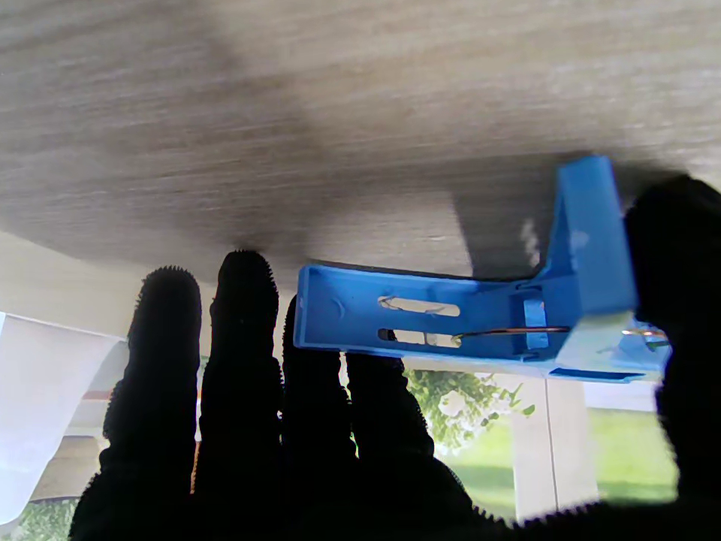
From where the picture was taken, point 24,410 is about 0.482 metres away.
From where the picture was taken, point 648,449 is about 0.492 metres away.
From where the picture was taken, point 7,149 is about 0.083 metres away.
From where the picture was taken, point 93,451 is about 0.537 metres away.
